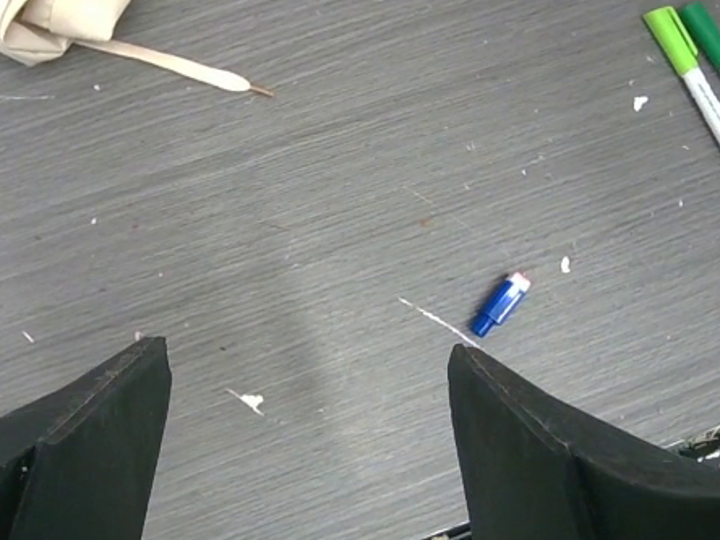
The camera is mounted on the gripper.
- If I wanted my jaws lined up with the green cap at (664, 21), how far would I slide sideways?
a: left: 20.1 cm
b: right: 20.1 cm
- b
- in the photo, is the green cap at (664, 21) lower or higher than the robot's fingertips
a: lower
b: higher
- b
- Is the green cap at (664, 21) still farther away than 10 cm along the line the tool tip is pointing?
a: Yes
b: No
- a
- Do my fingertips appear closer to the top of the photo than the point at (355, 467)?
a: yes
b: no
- a
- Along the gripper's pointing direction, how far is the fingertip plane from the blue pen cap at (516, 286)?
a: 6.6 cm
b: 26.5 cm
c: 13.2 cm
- c
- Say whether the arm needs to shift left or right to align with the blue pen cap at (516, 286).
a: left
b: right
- b
